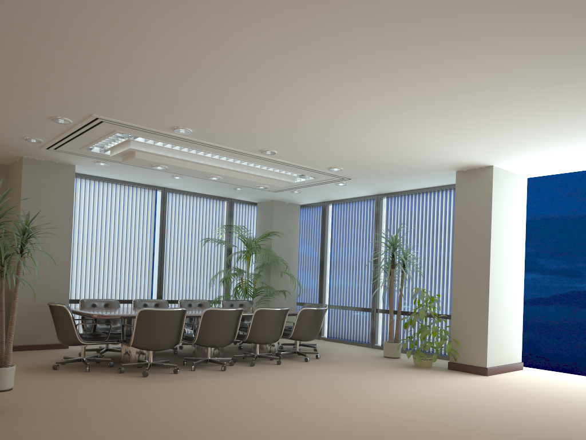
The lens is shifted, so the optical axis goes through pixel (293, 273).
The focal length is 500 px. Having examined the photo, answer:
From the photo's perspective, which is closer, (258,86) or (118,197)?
(258,86)

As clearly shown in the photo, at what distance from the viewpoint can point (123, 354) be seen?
23.2 feet

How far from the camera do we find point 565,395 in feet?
20.1

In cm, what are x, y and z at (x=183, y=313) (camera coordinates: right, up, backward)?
(-140, -50, -647)

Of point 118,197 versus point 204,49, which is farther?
point 118,197

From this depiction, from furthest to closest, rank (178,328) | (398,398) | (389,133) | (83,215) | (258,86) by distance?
(83,215), (178,328), (389,133), (398,398), (258,86)

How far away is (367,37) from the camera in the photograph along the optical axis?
3.68 metres

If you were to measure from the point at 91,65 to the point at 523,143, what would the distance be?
491 centimetres

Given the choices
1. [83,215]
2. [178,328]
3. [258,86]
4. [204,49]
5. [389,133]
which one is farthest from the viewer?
[83,215]

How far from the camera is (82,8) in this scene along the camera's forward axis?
3437mm

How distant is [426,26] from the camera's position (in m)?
3.49

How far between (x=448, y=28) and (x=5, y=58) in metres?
3.61

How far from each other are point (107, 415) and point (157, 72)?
306cm

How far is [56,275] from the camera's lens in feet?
27.0

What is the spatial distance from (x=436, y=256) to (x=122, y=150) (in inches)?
219

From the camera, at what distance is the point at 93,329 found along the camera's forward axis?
735 cm

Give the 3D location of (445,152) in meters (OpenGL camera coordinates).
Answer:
(2.02, 1.61, -6.69)

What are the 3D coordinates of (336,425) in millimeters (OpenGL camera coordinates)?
(384, -1330, -4430)

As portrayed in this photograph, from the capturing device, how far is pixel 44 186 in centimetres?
809

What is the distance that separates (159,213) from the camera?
1012cm

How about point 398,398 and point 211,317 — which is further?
point 211,317

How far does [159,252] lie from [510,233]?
646 cm

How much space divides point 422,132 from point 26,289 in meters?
6.35
